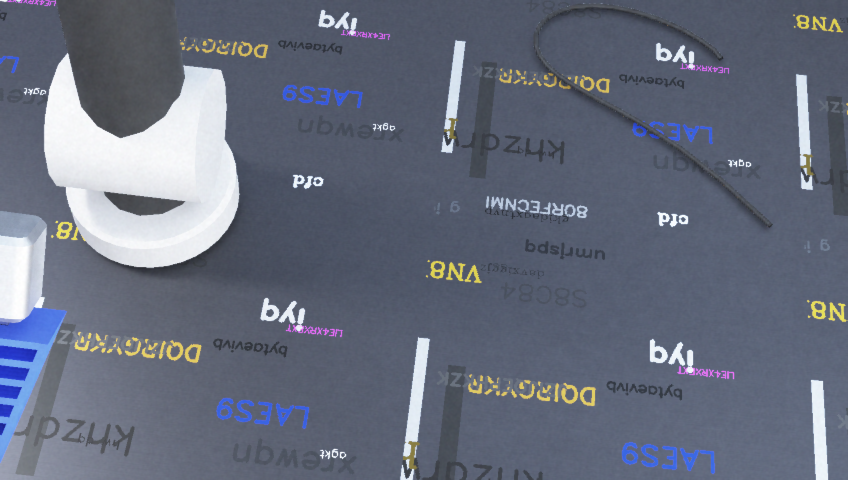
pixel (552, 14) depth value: 121.9 cm.
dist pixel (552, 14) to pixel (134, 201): 41.5 cm.
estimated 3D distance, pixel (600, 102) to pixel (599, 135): 3.3 cm.
